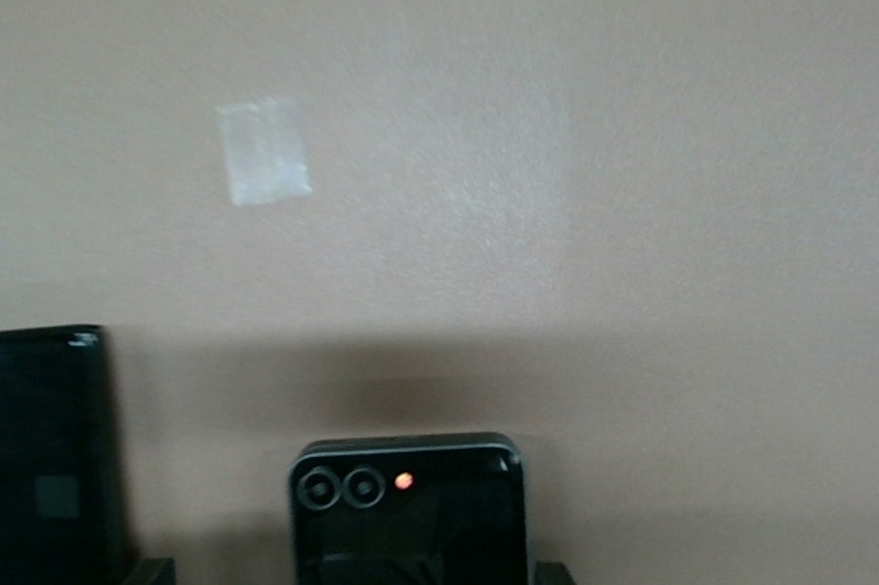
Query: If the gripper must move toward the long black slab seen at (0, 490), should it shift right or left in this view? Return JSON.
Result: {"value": "left"}
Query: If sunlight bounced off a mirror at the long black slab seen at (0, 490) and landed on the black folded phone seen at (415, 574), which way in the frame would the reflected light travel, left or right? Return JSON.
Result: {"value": "right"}
